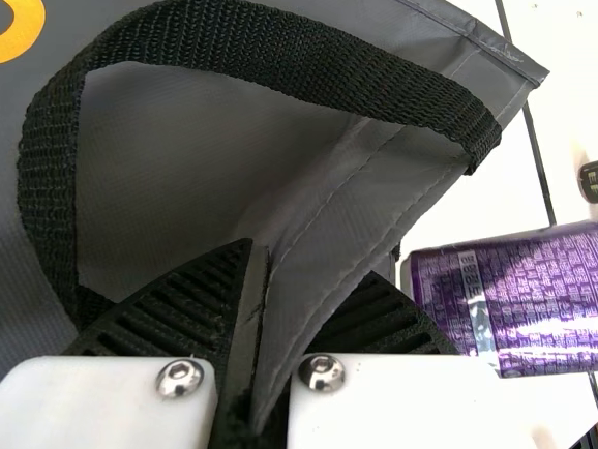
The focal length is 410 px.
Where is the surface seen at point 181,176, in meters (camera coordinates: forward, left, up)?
(0.181, 0.053, 0.022)

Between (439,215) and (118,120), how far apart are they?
339 mm

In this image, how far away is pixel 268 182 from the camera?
0.639ft

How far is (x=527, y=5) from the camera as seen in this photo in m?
0.554

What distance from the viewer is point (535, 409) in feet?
1.534

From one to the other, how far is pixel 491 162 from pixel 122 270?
1.459 feet

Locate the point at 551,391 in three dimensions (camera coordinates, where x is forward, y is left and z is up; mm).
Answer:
(487, -308, -203)

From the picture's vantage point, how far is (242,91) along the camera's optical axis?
20.0 cm

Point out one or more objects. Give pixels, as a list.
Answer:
- black carry strap (233,47)

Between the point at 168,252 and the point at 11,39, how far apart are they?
0.109 m

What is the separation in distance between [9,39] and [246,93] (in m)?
0.100

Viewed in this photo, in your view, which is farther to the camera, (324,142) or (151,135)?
(324,142)

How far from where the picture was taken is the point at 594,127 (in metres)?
0.610

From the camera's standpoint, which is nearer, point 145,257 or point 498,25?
point 145,257

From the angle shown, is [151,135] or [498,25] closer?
[151,135]

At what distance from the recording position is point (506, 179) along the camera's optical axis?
486 millimetres

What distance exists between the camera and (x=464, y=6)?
483mm

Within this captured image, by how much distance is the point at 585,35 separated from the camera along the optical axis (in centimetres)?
62.9
